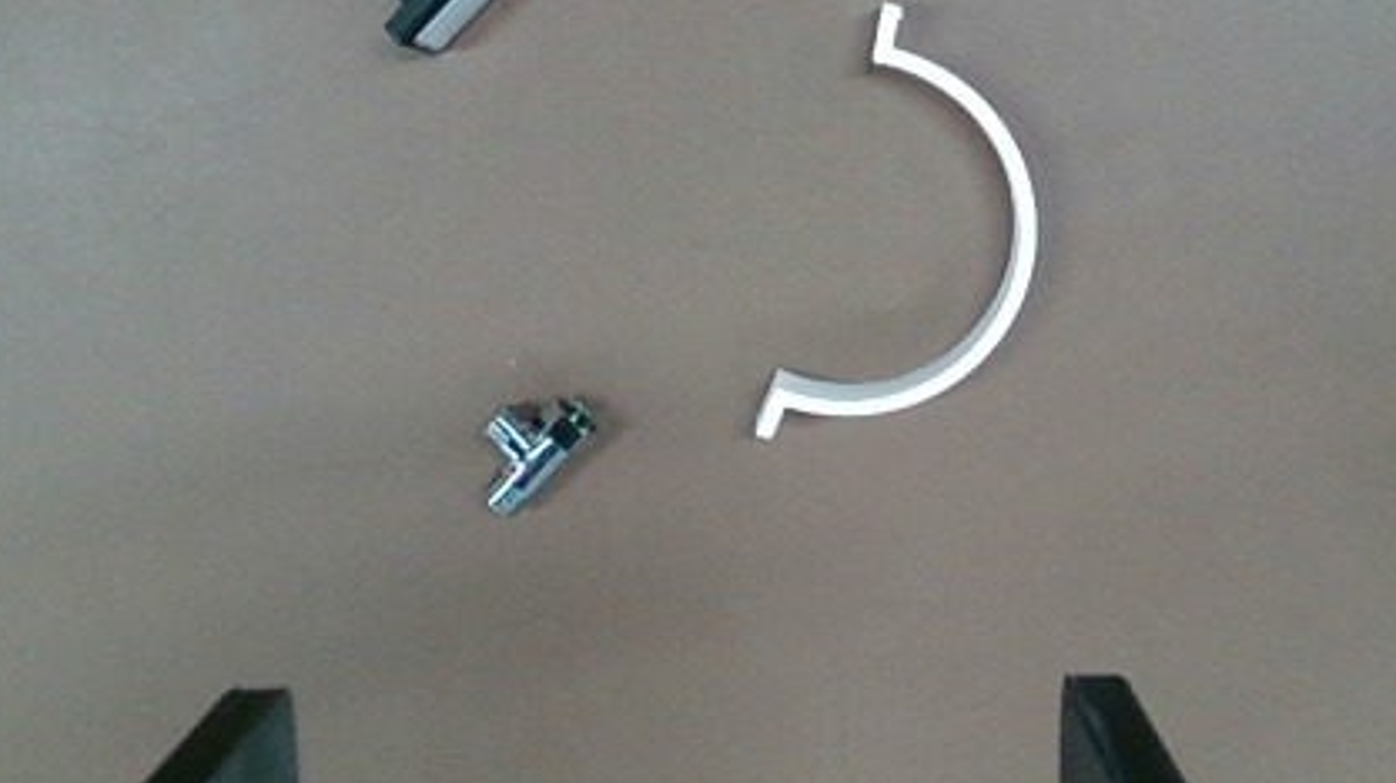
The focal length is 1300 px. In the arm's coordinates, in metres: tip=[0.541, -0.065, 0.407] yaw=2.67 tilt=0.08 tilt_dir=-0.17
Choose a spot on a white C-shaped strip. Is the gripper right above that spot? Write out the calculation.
White C-shaped strip: at (805, 393)
Spot straight below the gripper: (814, 258)
Error right in the picture ~ -0.004 m
Error up in the picture ~ -0.057 m
Picture right, in the arm's axes = (cos(yaw), sin(yaw)) = (cos(2.67), sin(2.67)) = (-0.891, 0.454)
Picture up, in the arm's axes = (-sin(yaw), cos(yaw)) = (-0.454, -0.891)
Move = error right * picture right + error up * picture up = -0.004 * (-0.891, 0.454) + (-0.057) * (-0.454, -0.891) = (0.029, 0.049) m
New position = tip + move = (0.541, -0.065) + (0.029, 0.049) = (0.570, -0.016) m
Length of the move = sqrt(0.029**2 + 0.049**2) = 0.057 m
Lined up (within 0.02 m)? 0.057 >= 0.02, so no
